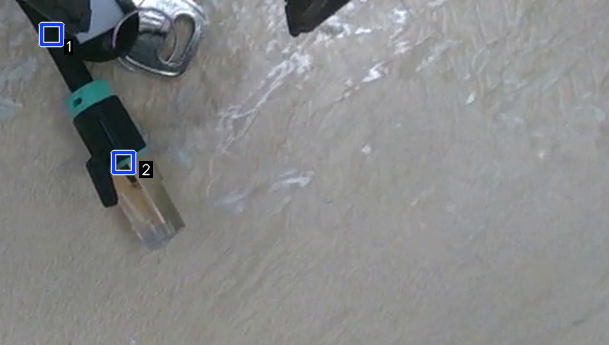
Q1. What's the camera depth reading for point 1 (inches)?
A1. Close to 6.1 in.

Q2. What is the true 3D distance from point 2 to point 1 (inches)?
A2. roughly 1.5 in

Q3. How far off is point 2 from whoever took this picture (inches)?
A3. About 6.1 in.

